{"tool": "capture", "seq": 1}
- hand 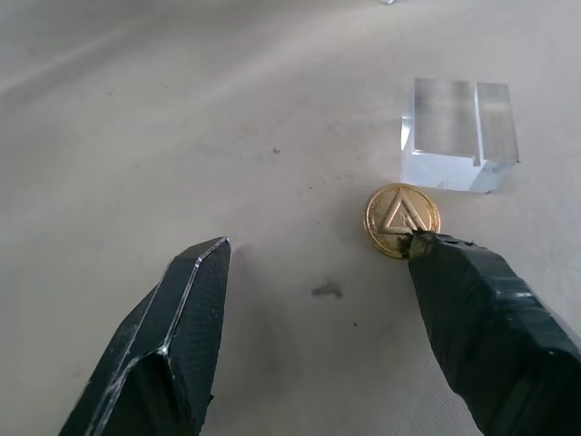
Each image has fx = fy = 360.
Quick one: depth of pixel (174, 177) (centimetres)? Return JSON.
{"result_cm": 11.5}

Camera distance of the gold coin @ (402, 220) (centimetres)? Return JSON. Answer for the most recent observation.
{"result_cm": 10.4}

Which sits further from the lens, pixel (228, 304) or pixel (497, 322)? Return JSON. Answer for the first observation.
{"result": "pixel (228, 304)"}

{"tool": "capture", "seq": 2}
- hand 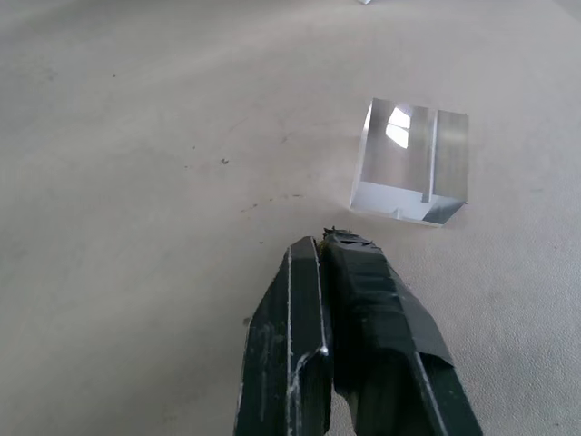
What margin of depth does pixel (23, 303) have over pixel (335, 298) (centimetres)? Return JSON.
{"result_cm": 2.4}

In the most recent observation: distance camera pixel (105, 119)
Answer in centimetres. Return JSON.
{"result_cm": 11.9}

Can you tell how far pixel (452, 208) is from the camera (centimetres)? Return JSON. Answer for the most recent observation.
{"result_cm": 9.7}

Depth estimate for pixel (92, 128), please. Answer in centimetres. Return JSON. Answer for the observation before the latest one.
{"result_cm": 12.5}

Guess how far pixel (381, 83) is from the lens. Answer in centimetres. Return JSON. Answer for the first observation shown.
{"result_cm": 12.8}

